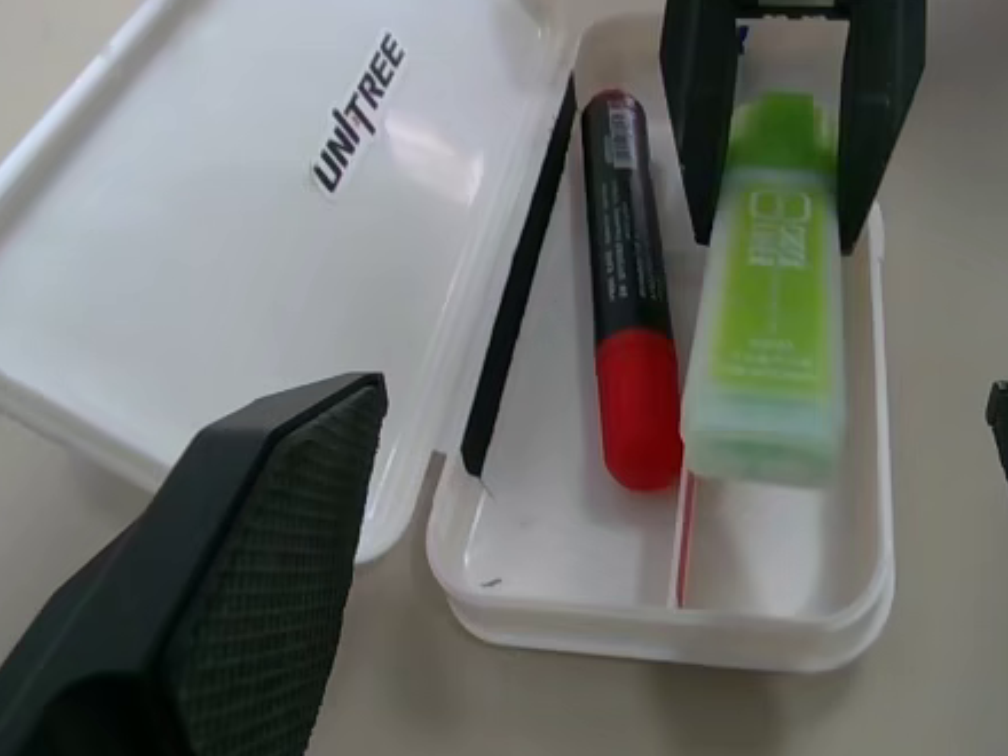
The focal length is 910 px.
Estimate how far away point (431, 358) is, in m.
0.202
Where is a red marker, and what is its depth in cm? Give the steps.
Location: (628, 282)
Edges: (593, 293), (666, 289)
Span in pixels = √((666 - 593)² + (293 - 289)²) = 73 px
Physical span ≈ 1.8 cm
Distance = focal length · physical span / span in pixels = 910 · 1.8 / 73 = 22.4 cm
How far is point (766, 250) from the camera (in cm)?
17.3
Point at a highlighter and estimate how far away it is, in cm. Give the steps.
Location: (770, 292)
Edges: (703, 281), (842, 294)
Span in pixels = √((842 - 703)² + (294 - 281)²) = 140 px
Physical span ≈ 2.6 cm
Distance = focal length · physical span / span in pixels = 910 · 2.6 / 140 = 16.9 cm
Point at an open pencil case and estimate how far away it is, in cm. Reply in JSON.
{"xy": [823, 619], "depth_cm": 17.0}
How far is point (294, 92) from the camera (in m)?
0.189
